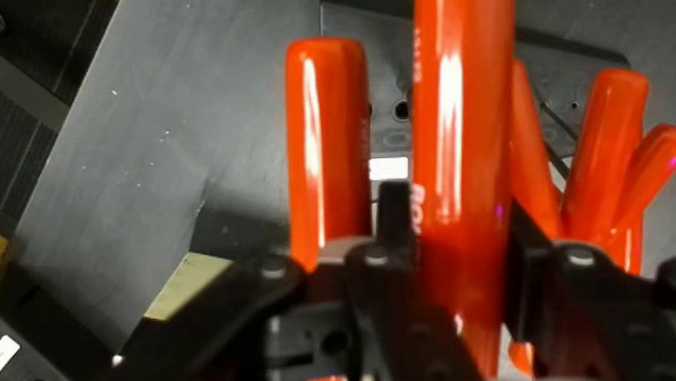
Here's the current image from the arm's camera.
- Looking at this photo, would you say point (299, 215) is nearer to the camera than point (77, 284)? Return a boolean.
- True
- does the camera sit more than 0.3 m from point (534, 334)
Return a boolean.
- False
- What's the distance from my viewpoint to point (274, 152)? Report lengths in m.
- 0.475 m
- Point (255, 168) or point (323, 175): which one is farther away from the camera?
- Point (255, 168)
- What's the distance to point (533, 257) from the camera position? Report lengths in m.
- 0.141 m
